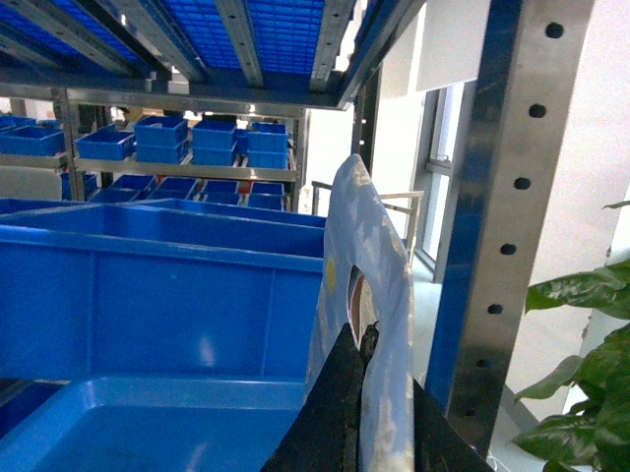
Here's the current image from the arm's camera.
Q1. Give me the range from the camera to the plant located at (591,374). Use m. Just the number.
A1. 0.914

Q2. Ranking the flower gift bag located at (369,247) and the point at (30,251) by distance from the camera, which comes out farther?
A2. point at (30,251)

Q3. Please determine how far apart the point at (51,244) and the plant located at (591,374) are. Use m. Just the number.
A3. 1.075

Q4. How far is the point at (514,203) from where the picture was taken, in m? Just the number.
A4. 0.270

